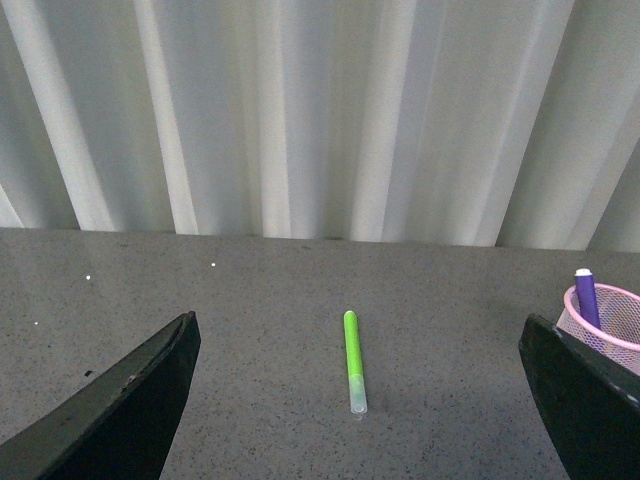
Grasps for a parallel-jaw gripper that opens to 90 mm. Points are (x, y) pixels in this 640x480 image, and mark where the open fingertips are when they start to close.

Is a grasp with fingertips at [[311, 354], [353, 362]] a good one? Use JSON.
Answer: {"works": false, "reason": "finger_hits_object"}

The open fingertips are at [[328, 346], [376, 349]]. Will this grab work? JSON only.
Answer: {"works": true}

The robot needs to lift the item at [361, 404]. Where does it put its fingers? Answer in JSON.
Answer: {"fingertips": [[336, 358], [369, 359]]}

